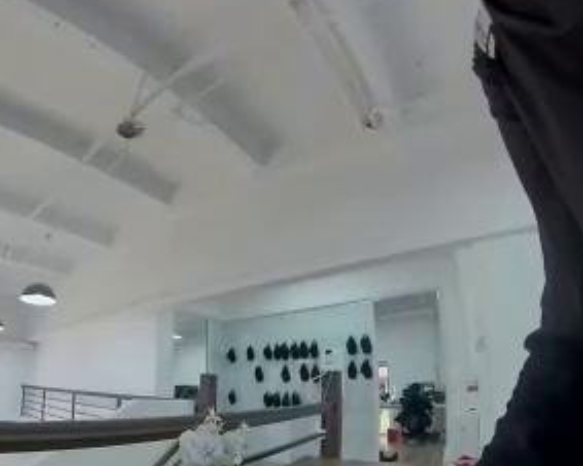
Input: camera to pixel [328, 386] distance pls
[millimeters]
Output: It's roughly 2591 mm from the lens.
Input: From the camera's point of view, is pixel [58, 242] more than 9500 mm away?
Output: no
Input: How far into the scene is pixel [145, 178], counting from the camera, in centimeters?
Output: Its depth is about 379.5 cm.
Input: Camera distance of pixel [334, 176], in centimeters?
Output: Around 341.0 cm.
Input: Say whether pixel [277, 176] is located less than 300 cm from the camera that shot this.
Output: no
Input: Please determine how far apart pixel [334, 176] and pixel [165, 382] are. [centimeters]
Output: About 337.5 cm.
